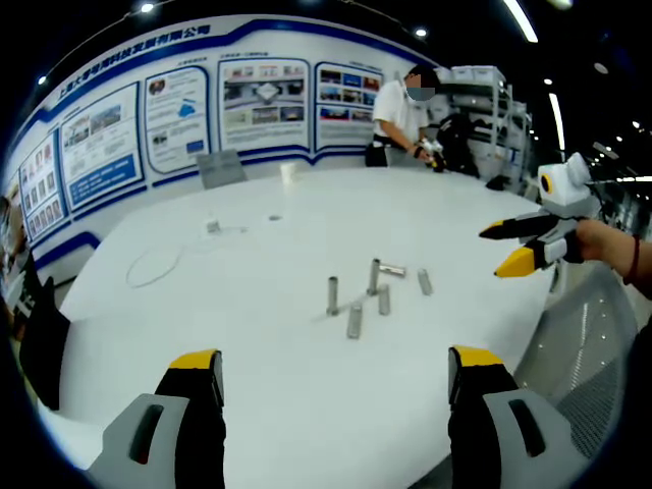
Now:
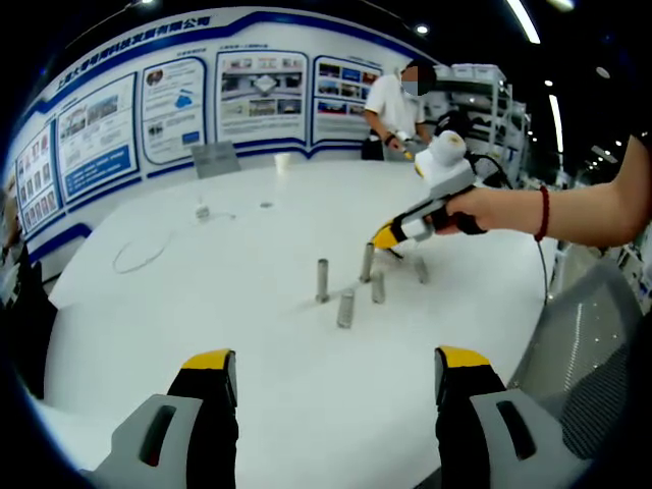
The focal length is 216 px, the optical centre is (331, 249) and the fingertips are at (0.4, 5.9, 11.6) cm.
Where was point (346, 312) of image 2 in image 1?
[355, 324]
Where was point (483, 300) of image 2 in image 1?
[485, 306]
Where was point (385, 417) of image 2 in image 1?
[396, 418]
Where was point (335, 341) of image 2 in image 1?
[345, 352]
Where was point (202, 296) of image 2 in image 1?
[217, 312]
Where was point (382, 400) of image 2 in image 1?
[392, 404]
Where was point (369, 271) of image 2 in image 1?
[375, 284]
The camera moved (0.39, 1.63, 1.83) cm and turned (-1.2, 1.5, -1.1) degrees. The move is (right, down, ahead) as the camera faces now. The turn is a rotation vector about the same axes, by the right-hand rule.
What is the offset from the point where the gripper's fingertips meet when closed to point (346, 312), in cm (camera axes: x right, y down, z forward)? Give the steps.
Same point in image 1: (355, 324)
Lens distortion: small
With the camera's turn undone = (355, 324) rotated by (1.2, -1.5, 1.1) degrees = (348, 319)
Shift in y = 319 - 312 = 7 px, too small to triangulate
Depth by eye: about 24.4 cm
Right of the camera: about 1.8 cm
Down from the camera: about 7.3 cm
Offset = (right, down, depth) - fingertips = (1.8, 7.3, 24.4) - (0.4, 5.9, 11.6) = (1.4, 1.4, 12.8) cm
Between the fingers? no
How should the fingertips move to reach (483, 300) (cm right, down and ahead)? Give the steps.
Same point in image 1: (485, 306)
Lens distortion: too large to triangulate
Depth by eye: about 25.9 cm
Right of the camera: about 22.7 cm
Down from the camera: about 7.5 cm
Offset = (right, down, depth) - fingertips = (22.7, 7.5, 25.9) - (0.4, 5.9, 11.6) = (22.3, 1.6, 14.3) cm
Between the fingers? no
